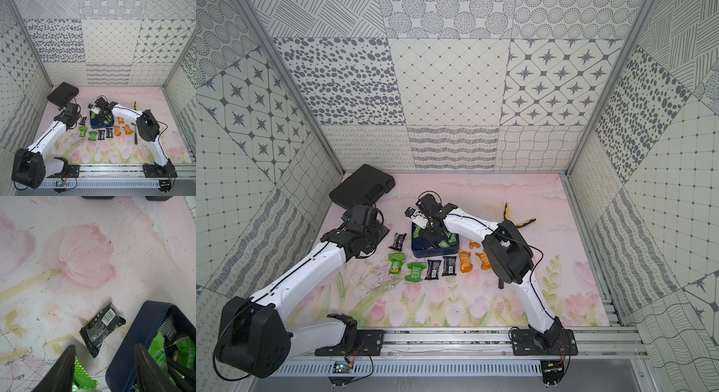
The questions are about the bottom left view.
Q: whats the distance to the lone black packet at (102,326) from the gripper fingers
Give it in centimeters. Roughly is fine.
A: 10
